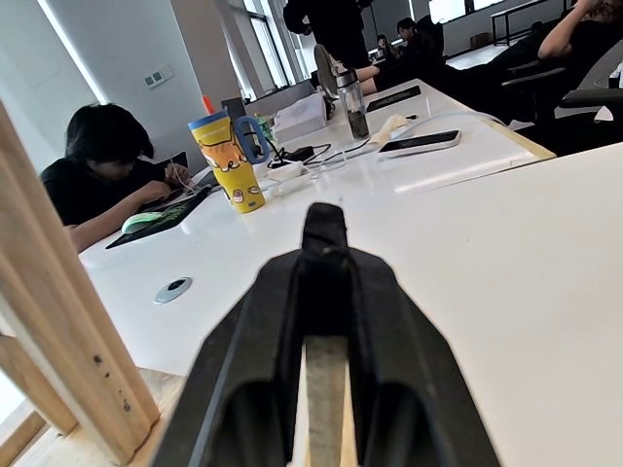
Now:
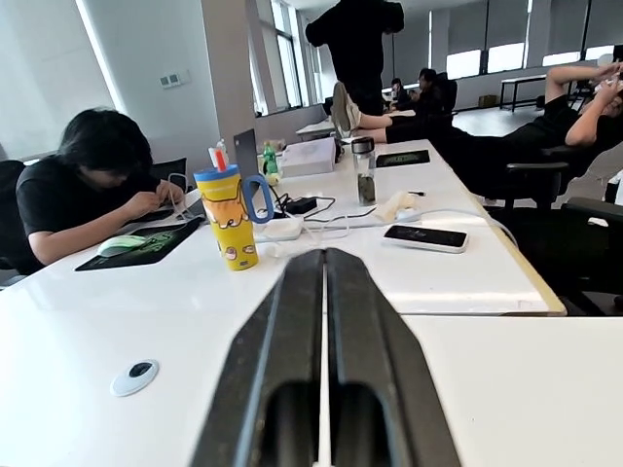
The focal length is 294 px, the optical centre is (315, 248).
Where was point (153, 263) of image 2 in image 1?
[173, 226]
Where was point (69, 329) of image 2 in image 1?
[109, 282]
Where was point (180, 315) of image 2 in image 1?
[203, 250]
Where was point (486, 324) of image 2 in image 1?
[479, 183]
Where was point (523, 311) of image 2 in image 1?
[515, 166]
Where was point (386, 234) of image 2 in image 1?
[382, 150]
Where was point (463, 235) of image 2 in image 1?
[456, 132]
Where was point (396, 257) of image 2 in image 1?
[393, 165]
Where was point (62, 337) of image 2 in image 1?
[104, 288]
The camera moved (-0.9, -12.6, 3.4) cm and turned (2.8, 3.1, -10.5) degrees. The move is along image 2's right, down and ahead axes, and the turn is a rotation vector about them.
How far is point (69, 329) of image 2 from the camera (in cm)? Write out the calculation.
Match in image 1: (109, 282)
Lens distortion: small
With the camera's turn undone = (109, 282) rotated by (-2.8, -3.1, 10.5) degrees = (79, 257)
Shift in y = 257 − 329 = -72 px
Pixels from centre = 257 − 248 = 9 px
Depth = (focal length × move down − pixels from centre × move ahead) / shift = (294 × (-12.6) − 9 × 3.4) / (-72) = (-3704.4 − 30.6) / (-72) = -3735 / (-72) = 51.9 cm
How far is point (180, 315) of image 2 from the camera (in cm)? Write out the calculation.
Match in image 1: (203, 250)
Lens distortion: small
With the camera's turn undone = (203, 250) rotated by (-2.8, -3.1, 10.5) degrees = (185, 242)
Shift in y = 242 − 315 = -73 px
Pixels from centre = 242 − 248 = -6 px
Depth = (focal length × move down − pixels from centre × move ahead) / shift = (294 × (-12.6) − (-6) × 3.4) / (-73) = (-3704.4 − (-20.4)) / (-73) = -3684 / (-73) = 50.5 cm
